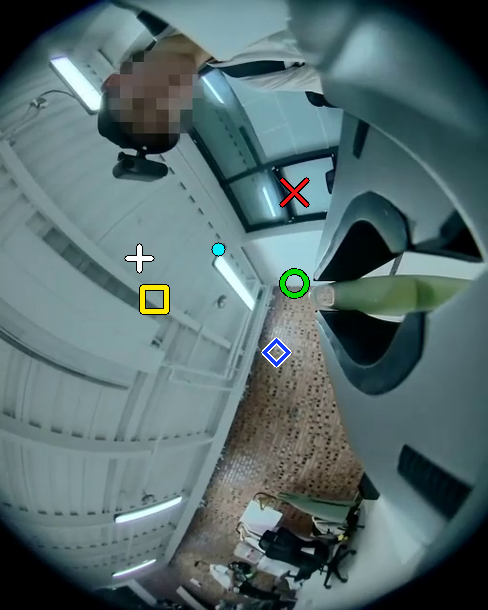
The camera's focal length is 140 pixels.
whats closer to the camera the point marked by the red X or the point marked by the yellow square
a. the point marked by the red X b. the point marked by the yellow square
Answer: b
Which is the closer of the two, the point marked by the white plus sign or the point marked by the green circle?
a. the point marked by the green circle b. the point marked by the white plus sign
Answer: b
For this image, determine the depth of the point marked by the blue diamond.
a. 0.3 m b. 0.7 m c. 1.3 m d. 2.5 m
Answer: d
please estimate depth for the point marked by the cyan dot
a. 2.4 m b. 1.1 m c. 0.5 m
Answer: a
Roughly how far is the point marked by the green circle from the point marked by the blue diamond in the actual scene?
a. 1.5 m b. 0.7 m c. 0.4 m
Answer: a
